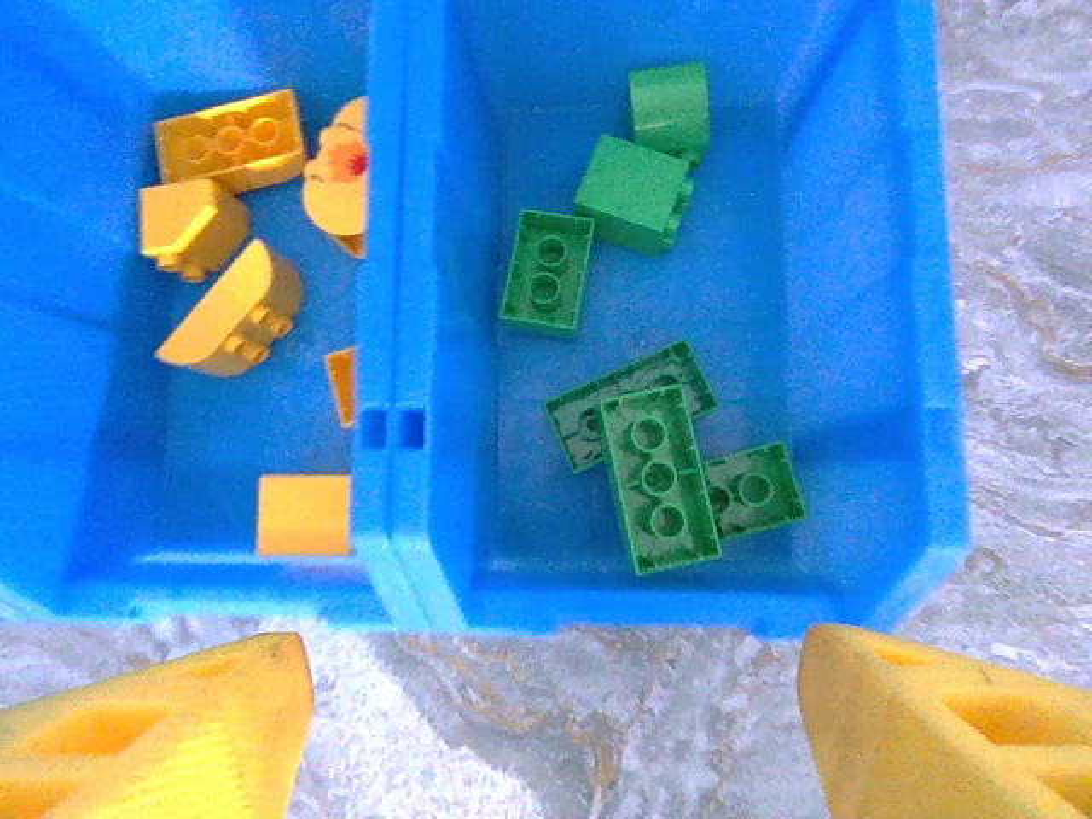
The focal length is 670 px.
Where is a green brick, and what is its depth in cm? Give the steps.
Pixel: (657, 478)
Endpoints: (638, 393), (678, 567)
Size in pixels = √((678 − 638)² + (567 − 393)²) = 179 px
True size ≈ 6.4 cm
Depth = focal length × true size / size in pixels = 670 × 6.4 / 179 = 24.0 cm
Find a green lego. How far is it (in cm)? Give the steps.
Pixel: (635, 191)
Endpoints: (617, 242), (650, 149)
Size in pixels = √((650 − 617)² + (242 − 149)²) = 99 px
True size ≈ 3.9 cm
Depth = focal length × true size / size in pixels = 670 × 3.9 / 99 = 26.4 cm
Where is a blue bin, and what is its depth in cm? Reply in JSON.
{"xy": [806, 285], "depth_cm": 26.7}
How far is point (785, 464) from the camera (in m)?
0.259
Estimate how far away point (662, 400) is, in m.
0.248
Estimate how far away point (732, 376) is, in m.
0.285
